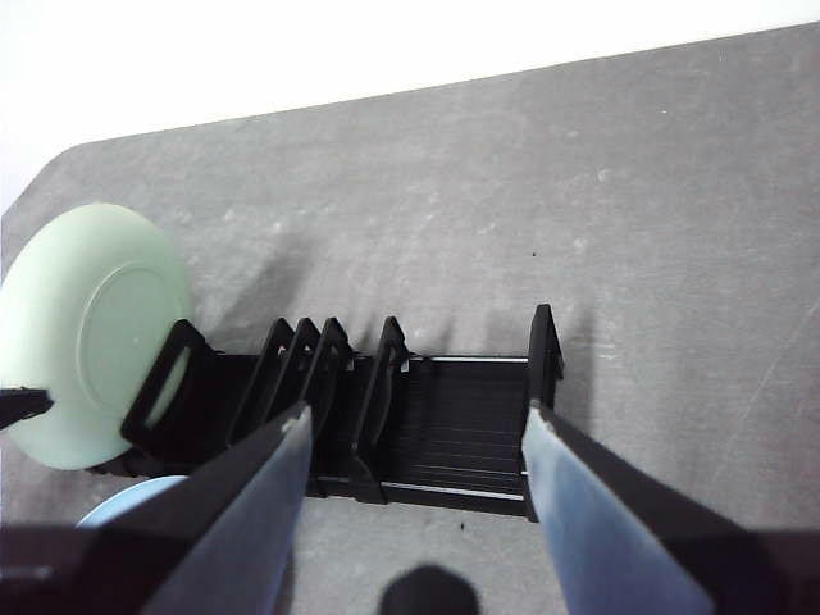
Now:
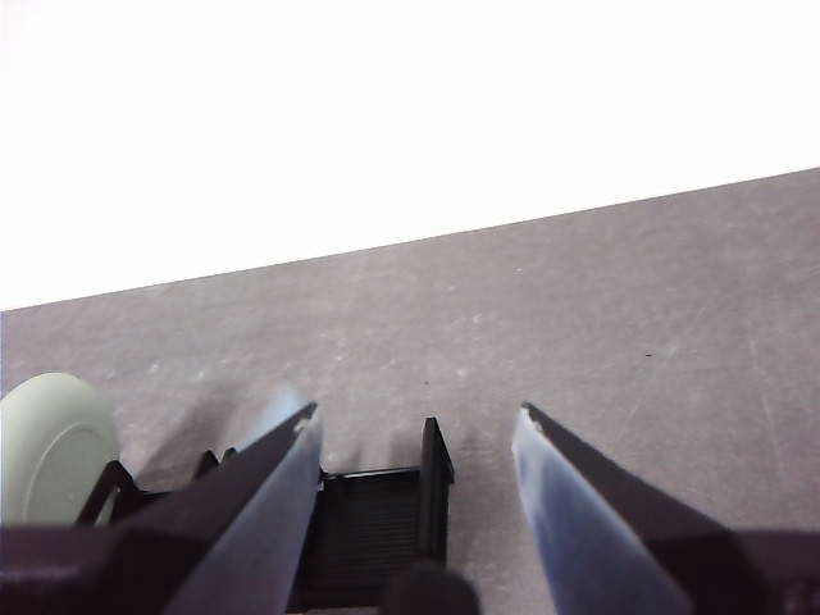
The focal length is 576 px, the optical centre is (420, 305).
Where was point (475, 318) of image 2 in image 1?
[601, 174]
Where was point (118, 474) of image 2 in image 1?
[189, 333]
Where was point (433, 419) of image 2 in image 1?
[546, 307]
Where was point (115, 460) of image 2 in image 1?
[185, 319]
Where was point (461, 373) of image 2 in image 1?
[579, 244]
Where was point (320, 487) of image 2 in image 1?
[404, 371]
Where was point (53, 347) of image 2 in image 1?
[128, 186]
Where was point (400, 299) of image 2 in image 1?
[506, 146]
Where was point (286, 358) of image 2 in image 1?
[369, 212]
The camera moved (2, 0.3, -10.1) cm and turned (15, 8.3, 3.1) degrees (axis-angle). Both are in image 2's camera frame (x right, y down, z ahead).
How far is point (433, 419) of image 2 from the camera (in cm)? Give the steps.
Same point in image 1: (546, 307)
Lens distortion: small
With the camera's turn undone = (546, 307) rotated by (-15, -8.3, -3.1) degrees = (467, 455)
Shift in y = 455 − 419 = 36 px
Pixels from centre = 455 − 305 = 150 px
Depth = (focal length × move down − pixels from centre × move ahead) ÷ shift = (576 × 0.3 − 150 × (-10.1)) ÷ 36 = (172.8 − (-1515)) ÷ 36 = 1687.8 ÷ 36 = 46.9 cm
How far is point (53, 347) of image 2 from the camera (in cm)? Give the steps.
Same point in image 1: (128, 186)
Lens distortion: small
With the camera's turn undone = (128, 186) rotated by (-15, -8.3, -3.1) degrees = (17, 354)
Shift in x = 17 − 53 = -36 px
Pixels from centre = 17 − 420 = -403 px
Depth = (focal length × move right − pixels from centre × move ahead) ÷ shift = (576 × 2 − (-403) × (-10.1)) ÷ (-36) = (1152 − 4070.3) ÷ (-36) = -2918.3 ÷ (-36) = 81.1 cm
